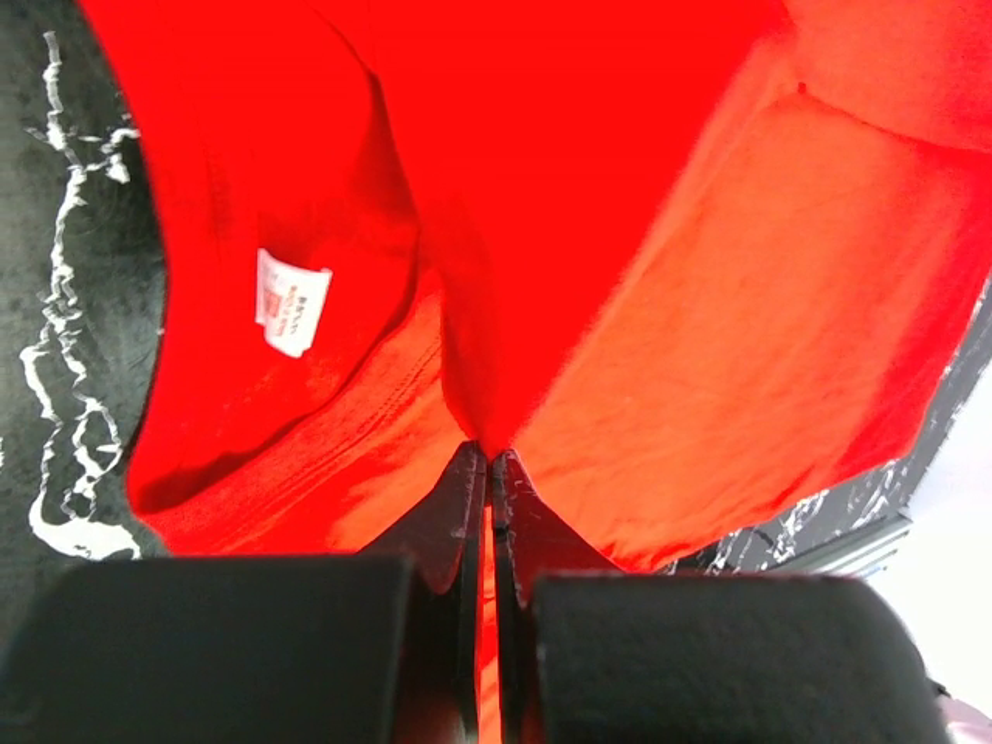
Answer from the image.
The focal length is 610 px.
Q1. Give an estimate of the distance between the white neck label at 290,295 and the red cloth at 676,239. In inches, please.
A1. About 7.1 in.

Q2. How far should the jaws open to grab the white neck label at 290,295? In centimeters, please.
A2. About 2.0 cm.

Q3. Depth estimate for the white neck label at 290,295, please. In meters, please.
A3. About 0.178 m.

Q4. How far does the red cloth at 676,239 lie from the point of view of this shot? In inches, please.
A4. About 11.0 in.

